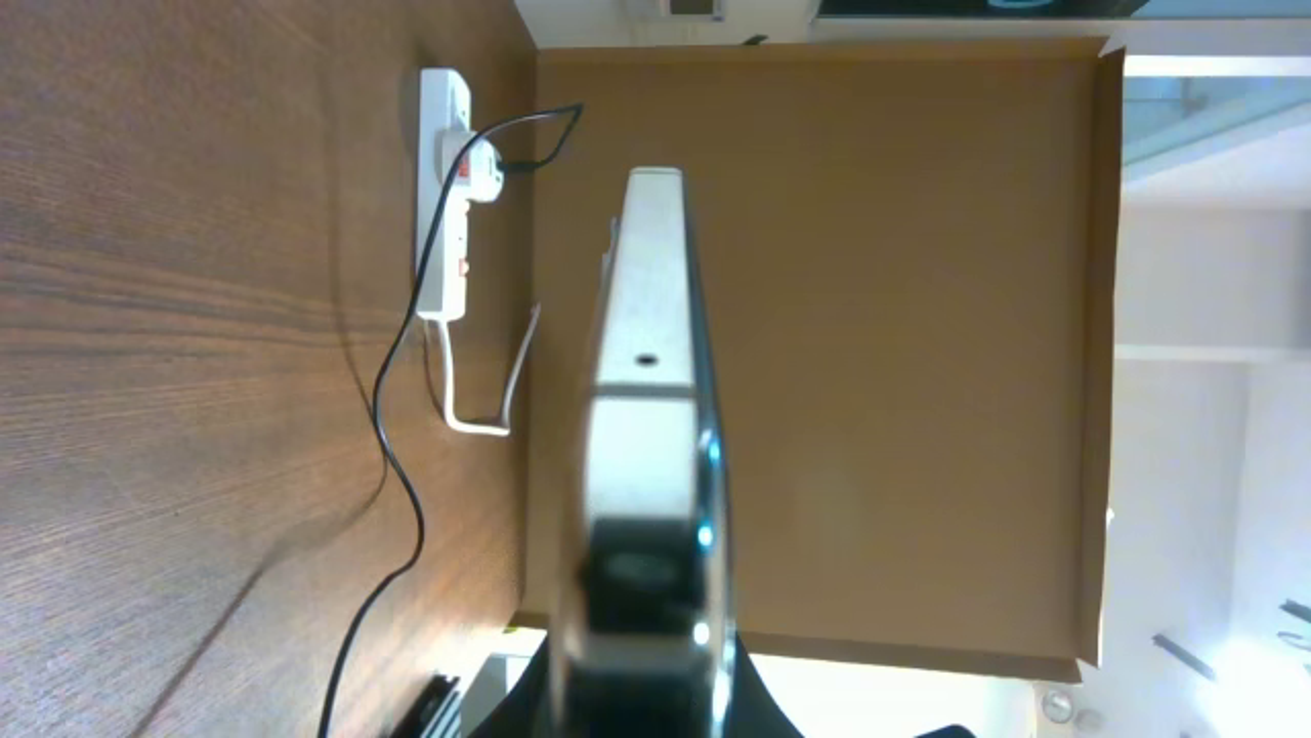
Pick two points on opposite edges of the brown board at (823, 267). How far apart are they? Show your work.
Physical size ~ 83.3 cm
Edges: (811, 655), (830, 47)
Size in the image = sqrt((830 - 811)**2 + (655 - 47)**2) = 608 px
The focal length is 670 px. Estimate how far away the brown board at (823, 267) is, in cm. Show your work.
Depth = focal length * physical size / size in the image = 670 * 83.3 / 608 = 91.8 cm
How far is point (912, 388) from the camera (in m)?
0.895
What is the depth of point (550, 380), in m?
0.949
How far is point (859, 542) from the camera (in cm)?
90.9
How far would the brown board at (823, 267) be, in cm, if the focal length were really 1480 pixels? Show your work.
Depth = focal length * physical size / size in the image = 1480 * 83.3 / 608 = 202.8 cm
